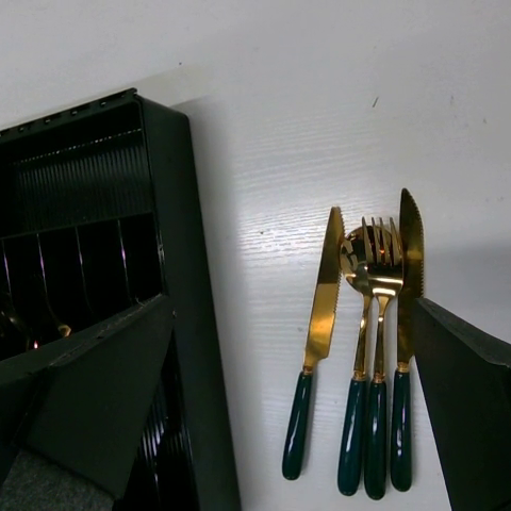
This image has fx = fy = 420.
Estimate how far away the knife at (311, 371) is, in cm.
29.7
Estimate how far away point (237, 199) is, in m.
0.31
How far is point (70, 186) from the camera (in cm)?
35.2
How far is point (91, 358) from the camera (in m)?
0.10
